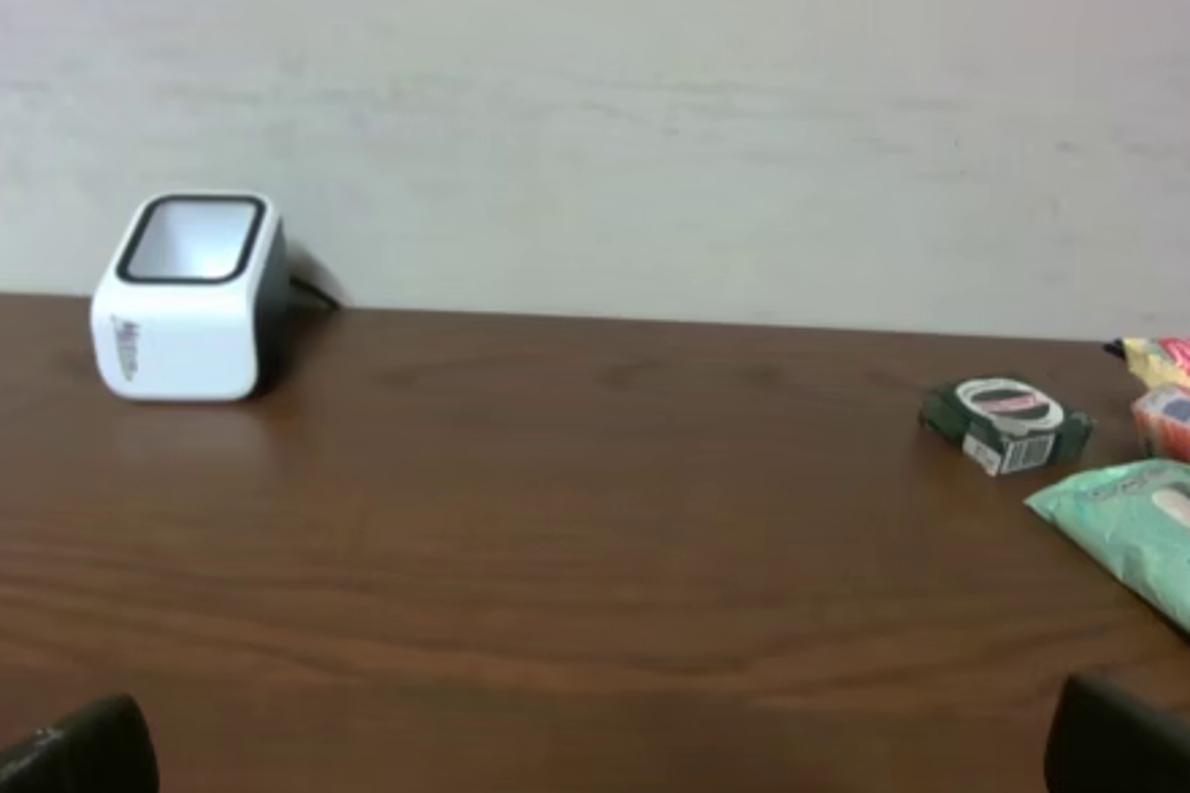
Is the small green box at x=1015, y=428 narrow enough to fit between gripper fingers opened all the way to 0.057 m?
No

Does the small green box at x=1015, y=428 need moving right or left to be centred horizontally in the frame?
Left

